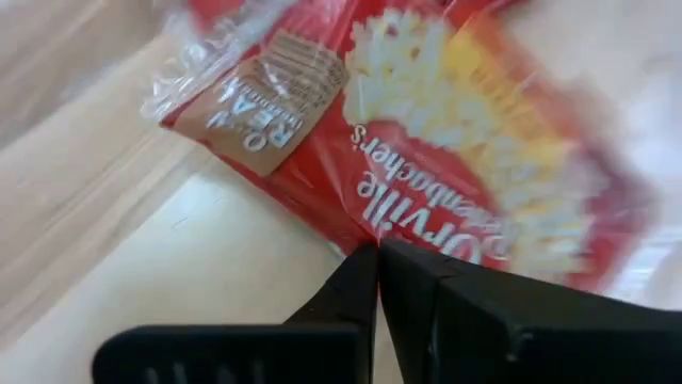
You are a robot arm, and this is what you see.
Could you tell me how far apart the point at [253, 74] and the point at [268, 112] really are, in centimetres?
1.4 cm.
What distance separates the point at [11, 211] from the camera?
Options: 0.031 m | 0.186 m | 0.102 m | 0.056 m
0.102 m
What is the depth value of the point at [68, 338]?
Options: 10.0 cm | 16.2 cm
10.0 cm
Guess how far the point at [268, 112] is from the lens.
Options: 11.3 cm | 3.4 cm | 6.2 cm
11.3 cm
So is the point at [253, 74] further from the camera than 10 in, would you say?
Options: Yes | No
No
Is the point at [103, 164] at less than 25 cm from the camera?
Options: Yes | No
Yes
